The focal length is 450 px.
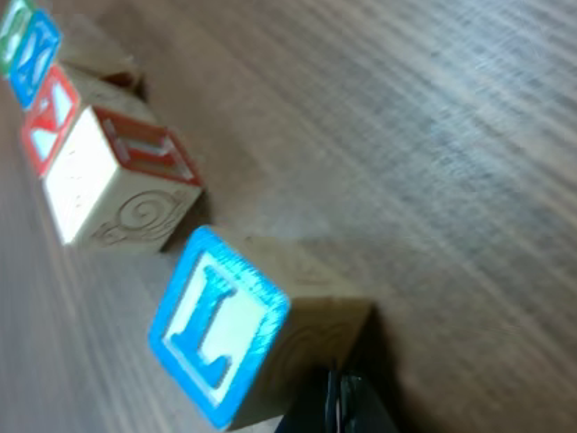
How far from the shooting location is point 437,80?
0.323 ft

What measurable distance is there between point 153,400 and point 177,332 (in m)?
0.06

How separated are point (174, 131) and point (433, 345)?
0.11 metres

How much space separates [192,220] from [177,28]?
0.07 m

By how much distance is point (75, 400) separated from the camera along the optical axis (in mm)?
177

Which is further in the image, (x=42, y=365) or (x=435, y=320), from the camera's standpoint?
(x=42, y=365)

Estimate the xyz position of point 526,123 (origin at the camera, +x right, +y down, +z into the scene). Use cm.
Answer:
(4.7, -1.8, 8.4)

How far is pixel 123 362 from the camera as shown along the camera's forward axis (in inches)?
6.31

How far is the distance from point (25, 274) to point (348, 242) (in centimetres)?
17.7

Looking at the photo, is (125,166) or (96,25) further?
(96,25)

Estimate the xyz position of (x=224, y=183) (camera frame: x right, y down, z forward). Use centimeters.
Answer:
(-1.9, -1.0, 14.0)

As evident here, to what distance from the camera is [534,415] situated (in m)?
0.08

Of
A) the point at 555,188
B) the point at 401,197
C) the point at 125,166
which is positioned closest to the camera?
the point at 555,188

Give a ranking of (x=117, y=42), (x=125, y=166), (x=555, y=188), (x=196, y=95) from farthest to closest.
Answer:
(x=117, y=42)
(x=196, y=95)
(x=125, y=166)
(x=555, y=188)

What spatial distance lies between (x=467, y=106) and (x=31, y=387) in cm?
20.5

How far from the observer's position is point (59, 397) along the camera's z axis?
0.608ft

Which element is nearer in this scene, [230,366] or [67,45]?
[230,366]

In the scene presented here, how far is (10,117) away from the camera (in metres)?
0.26

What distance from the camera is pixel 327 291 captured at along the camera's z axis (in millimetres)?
93

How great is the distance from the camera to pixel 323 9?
0.12m

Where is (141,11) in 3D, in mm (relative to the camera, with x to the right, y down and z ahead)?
(-58, -82, 187)

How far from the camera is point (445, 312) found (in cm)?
9.0

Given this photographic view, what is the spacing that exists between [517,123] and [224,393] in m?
0.08
